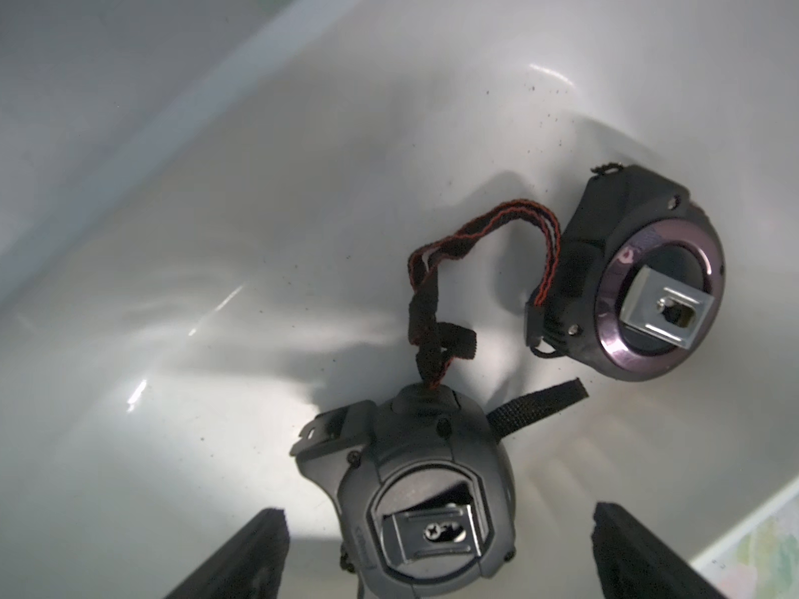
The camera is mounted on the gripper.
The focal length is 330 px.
In this image, is the dark grey tape measure at (426, 491) less than 0.03 metres from the tips of the fingers?
[a] Yes
[b] No
[a]
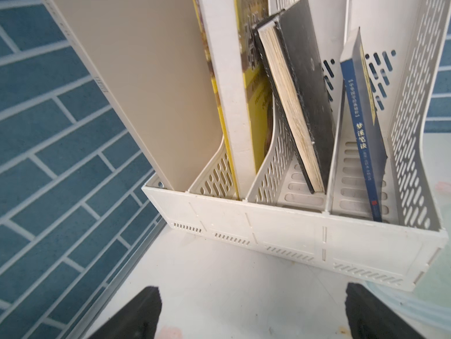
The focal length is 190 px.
In this image, is the cream slotted file holder at (296, 228) less than 0.05 metres from the tips of the fingers?
[a] No
[b] Yes
[a]
